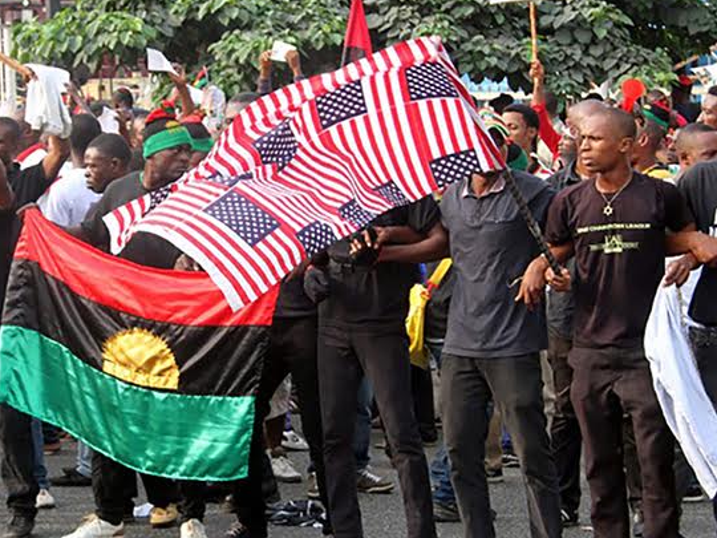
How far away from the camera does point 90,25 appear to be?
1946 cm

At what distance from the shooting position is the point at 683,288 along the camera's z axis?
819 cm

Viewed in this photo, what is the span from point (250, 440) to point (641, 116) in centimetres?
414

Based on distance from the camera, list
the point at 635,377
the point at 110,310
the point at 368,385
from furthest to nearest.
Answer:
the point at 368,385
the point at 110,310
the point at 635,377

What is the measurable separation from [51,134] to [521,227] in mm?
4662

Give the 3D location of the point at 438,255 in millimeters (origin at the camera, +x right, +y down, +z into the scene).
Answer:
(358, -59, 8469)

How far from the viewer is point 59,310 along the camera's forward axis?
946 cm

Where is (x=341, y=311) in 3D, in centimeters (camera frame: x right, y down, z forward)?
(-8, 19, 857)

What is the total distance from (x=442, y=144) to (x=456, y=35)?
11.8 m

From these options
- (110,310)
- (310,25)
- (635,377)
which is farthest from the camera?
(310,25)

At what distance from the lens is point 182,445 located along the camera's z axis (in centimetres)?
912

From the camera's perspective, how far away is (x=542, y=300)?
8133 millimetres

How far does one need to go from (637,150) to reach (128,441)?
3189 mm

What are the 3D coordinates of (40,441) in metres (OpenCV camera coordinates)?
(-1.70, 0.92, 10.03)

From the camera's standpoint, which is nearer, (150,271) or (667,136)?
(150,271)

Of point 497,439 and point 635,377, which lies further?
point 497,439

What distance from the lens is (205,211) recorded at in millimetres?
8085

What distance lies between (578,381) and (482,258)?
0.68 meters

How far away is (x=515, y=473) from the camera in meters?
10.9

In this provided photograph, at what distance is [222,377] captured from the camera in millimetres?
9080

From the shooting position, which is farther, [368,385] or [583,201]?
[368,385]

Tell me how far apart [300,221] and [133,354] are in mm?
1681

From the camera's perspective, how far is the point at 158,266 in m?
9.55
